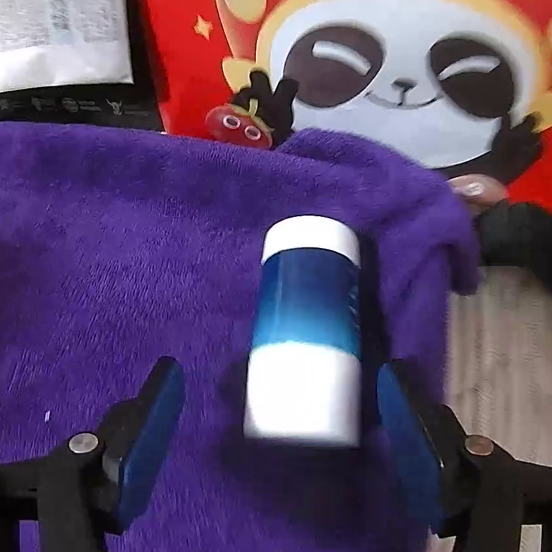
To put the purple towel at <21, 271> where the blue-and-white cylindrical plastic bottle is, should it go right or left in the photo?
right

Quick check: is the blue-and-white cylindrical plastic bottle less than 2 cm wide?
No.

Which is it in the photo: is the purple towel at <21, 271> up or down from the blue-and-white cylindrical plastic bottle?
up

